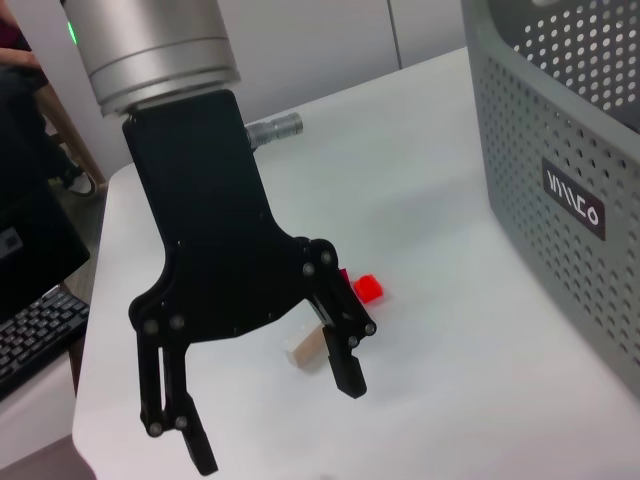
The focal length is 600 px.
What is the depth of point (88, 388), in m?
0.440
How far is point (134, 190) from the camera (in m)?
0.658
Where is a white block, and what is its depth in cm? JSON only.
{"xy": [302, 346], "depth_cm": 39.2}
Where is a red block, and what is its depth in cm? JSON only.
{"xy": [369, 288], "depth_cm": 42.4}
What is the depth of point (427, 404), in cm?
34.9
